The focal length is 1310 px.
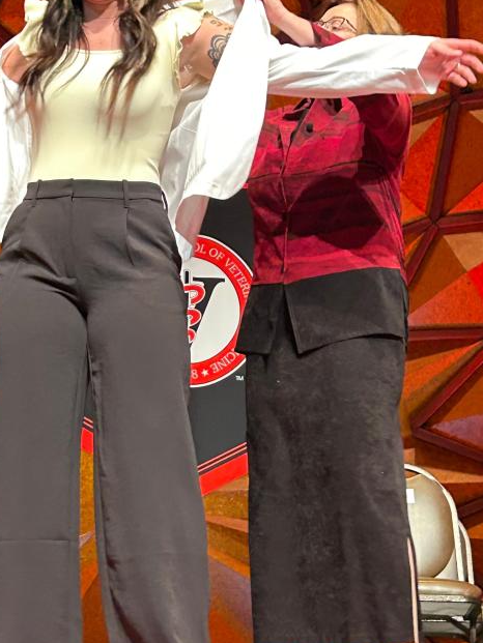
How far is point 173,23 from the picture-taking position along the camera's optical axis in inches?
110

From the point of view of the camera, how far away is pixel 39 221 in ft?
8.55

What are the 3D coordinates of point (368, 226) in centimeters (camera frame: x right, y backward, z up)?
(31, -320, 23)

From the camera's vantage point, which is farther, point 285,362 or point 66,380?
point 285,362

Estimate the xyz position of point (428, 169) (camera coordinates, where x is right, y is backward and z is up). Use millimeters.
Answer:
(1257, -8780, 1024)

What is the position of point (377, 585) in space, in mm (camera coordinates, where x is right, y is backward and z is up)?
(303, -2950, -586)

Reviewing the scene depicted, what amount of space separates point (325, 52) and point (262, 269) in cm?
67

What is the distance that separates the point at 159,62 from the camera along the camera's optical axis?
270 centimetres

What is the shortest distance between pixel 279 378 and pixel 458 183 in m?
5.88

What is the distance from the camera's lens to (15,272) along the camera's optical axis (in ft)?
8.52

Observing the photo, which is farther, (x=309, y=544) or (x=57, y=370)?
(x=309, y=544)

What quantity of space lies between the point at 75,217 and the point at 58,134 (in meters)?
0.21

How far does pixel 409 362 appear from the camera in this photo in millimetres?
8954

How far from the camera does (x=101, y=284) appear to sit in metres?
2.56

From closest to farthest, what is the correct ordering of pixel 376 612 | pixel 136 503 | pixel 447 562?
pixel 136 503, pixel 376 612, pixel 447 562

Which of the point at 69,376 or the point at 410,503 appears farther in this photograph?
the point at 410,503

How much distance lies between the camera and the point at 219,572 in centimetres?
848

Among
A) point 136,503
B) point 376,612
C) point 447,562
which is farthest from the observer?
point 447,562

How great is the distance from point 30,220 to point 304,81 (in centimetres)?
69

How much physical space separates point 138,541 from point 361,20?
5.17 ft

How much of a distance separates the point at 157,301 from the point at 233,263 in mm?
6018

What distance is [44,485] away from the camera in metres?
2.44

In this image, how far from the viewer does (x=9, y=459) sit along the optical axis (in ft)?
8.05
